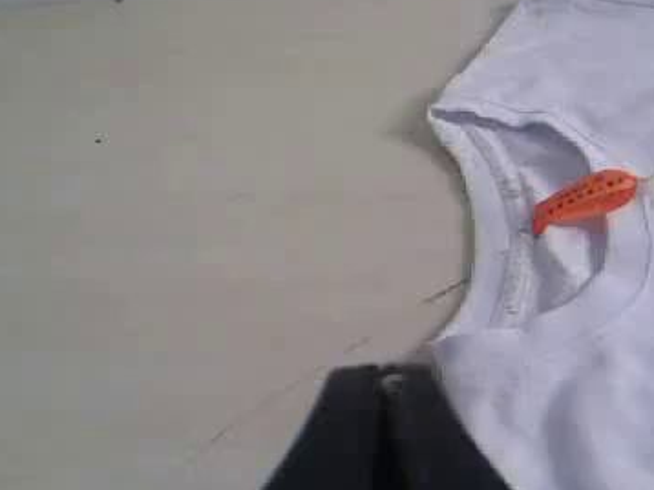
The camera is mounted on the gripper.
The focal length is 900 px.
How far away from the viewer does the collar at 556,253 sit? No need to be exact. Estimated at 15 inches.
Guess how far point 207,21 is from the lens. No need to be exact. Looks like 25 inches.
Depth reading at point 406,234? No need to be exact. About 17 inches.
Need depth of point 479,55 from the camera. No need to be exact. That's 21 inches.
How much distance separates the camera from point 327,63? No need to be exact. It's roughly 22 inches from the lens.
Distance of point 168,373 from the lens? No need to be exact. Its depth is about 15 inches.
